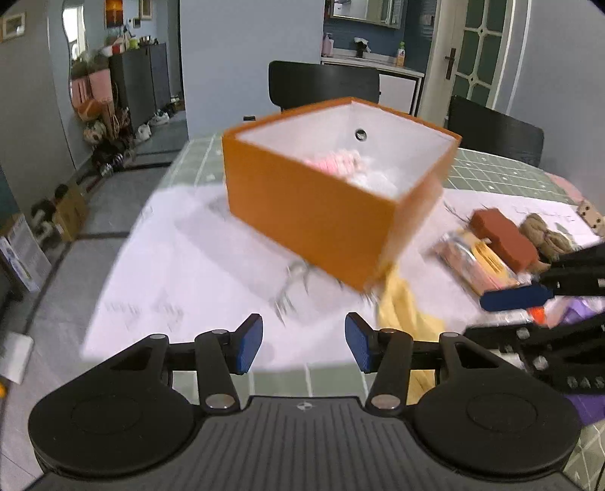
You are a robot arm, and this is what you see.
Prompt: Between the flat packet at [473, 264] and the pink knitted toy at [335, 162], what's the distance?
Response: Approx. 0.232 meters.

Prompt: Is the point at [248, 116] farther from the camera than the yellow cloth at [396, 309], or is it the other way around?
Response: The point at [248, 116].

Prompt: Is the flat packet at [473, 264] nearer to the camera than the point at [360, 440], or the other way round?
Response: The point at [360, 440].

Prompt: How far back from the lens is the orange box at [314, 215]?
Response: Approx. 0.266 meters.

